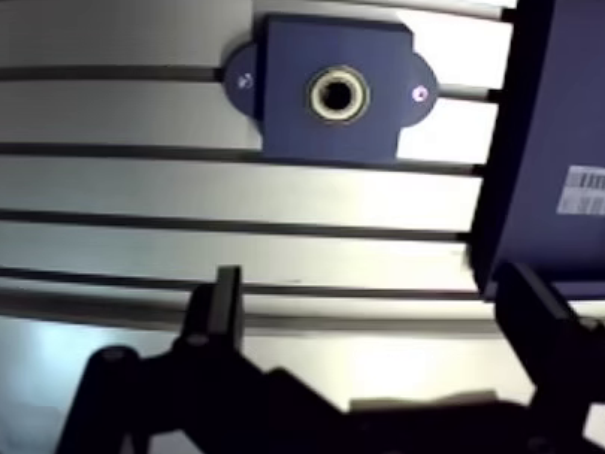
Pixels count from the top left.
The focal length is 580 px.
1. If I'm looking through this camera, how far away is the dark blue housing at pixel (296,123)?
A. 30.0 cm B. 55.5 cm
A
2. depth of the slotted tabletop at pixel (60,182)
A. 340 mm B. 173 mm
A
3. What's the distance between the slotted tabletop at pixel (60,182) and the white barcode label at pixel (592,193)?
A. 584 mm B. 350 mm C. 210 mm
B
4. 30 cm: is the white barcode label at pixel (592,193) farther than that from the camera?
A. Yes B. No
A
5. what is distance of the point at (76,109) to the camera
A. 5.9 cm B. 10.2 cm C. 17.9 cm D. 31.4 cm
D
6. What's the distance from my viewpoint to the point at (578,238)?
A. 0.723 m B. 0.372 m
B
